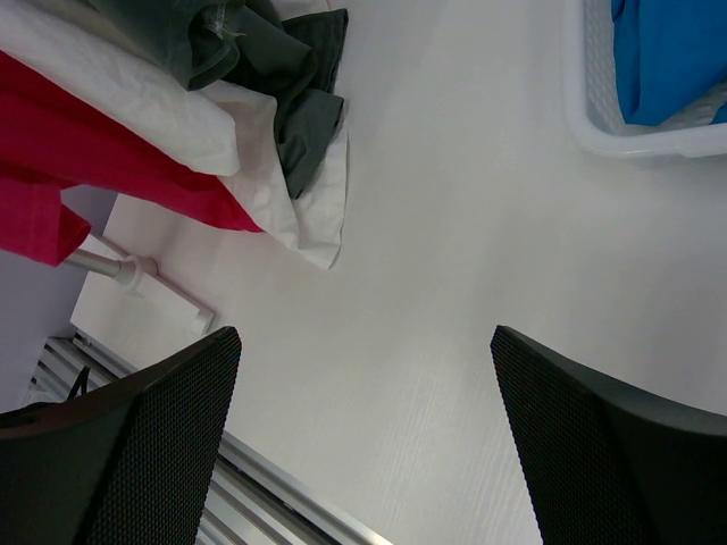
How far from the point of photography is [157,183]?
0.44 m

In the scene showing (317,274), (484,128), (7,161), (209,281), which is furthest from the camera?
(209,281)

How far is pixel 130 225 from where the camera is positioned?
0.69 meters

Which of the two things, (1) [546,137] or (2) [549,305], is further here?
(1) [546,137]

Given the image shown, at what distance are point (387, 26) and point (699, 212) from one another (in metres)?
0.38

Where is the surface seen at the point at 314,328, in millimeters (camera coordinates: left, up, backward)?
(56, -54, -467)

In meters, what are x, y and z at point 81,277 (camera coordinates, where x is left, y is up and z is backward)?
(0.495, 0.000, -0.761)

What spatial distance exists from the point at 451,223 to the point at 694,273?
0.625 feet

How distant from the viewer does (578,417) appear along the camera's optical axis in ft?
0.29

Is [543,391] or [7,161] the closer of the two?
[543,391]

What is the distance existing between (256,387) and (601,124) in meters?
0.41

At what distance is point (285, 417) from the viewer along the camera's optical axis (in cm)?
46.0

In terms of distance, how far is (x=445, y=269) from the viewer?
0.41 meters

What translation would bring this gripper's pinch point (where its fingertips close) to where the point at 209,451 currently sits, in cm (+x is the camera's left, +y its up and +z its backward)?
(4.2, -2.9, 2.7)

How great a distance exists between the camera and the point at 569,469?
93 millimetres

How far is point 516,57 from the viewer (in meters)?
0.42

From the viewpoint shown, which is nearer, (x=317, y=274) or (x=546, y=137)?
(x=546, y=137)

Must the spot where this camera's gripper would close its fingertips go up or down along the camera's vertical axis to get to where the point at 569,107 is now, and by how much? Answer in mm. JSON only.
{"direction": "up", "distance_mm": 126}

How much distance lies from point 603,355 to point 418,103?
30.1 cm

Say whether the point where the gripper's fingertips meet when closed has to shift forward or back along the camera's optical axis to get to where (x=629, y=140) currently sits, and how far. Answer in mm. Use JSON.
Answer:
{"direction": "forward", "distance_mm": 104}

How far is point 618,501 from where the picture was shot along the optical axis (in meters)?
0.07

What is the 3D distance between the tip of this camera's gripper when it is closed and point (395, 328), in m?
0.27

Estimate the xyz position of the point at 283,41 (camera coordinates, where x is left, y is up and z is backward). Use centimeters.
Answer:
(8.4, 23.5, -44.0)

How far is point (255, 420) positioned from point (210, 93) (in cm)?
32.9

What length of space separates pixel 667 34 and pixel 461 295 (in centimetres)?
23.4

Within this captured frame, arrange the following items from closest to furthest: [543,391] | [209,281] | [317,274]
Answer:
1. [543,391]
2. [317,274]
3. [209,281]

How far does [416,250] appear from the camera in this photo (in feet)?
1.40
